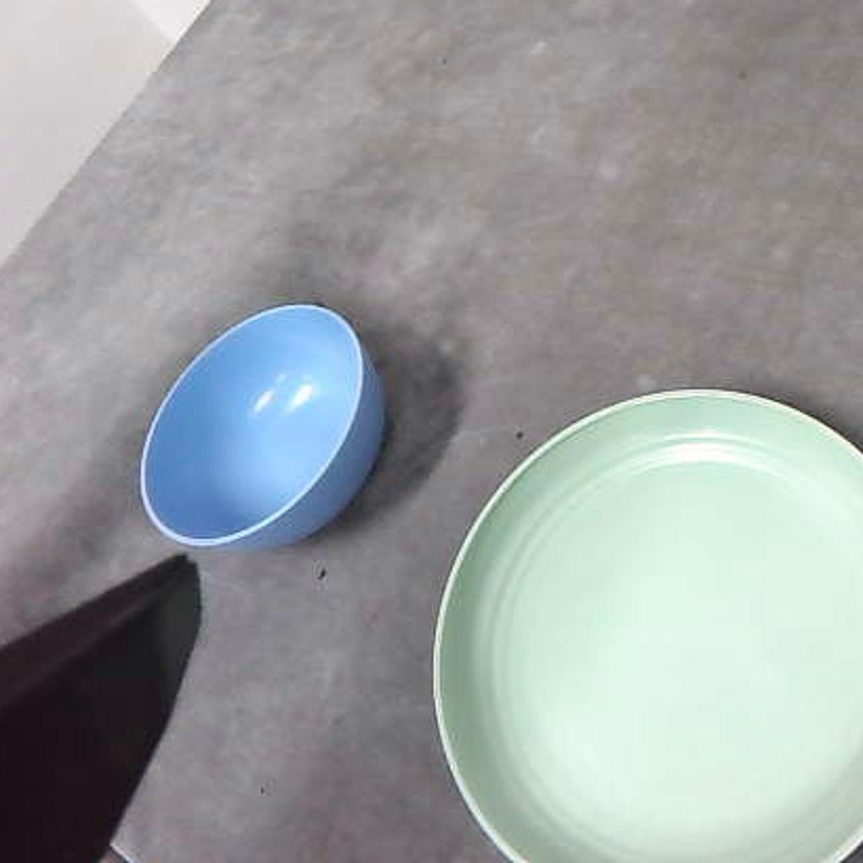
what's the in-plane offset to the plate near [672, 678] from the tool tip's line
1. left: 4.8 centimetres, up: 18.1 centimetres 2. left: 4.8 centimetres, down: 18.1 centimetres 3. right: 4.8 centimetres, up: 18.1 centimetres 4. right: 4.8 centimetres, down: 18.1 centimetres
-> 4.
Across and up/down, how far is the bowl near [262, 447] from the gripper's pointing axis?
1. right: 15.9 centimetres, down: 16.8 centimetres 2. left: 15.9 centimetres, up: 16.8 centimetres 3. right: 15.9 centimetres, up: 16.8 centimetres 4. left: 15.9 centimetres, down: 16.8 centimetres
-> 4.
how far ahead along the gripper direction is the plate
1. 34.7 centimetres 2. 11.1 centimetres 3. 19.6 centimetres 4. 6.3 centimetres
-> 3.
